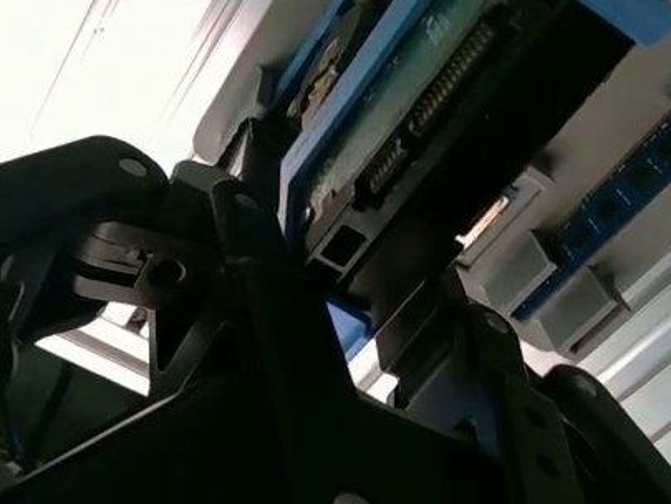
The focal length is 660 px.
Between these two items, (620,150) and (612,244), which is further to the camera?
(612,244)

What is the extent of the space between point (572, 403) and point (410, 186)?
4.6 cm

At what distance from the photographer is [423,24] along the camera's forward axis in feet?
0.417

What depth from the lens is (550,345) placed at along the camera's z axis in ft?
1.084

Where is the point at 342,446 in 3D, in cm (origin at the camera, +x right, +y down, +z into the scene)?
(0.1, 2.1, 7.2)

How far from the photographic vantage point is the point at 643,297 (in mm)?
329

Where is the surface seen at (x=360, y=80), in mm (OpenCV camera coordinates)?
(5, -36, 138)

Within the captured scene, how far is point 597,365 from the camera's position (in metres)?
0.351

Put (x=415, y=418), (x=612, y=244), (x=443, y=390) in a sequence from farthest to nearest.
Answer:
(x=612, y=244) > (x=443, y=390) > (x=415, y=418)

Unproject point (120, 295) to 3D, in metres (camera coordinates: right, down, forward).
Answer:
(-0.034, 0.007, 0.102)

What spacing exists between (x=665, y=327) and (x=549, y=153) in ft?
0.415

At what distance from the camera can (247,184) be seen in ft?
0.406

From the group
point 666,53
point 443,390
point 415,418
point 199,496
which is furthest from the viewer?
point 666,53

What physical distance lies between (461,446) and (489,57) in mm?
59

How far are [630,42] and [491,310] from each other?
0.052m

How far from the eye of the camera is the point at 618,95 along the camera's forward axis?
0.265 meters

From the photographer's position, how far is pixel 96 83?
260mm

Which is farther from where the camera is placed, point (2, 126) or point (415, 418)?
point (2, 126)

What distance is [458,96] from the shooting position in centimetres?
10.8

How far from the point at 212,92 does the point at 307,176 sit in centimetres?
14.4

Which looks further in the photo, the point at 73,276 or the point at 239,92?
the point at 239,92

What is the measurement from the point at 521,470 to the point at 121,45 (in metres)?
0.228

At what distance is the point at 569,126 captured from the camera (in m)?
0.271
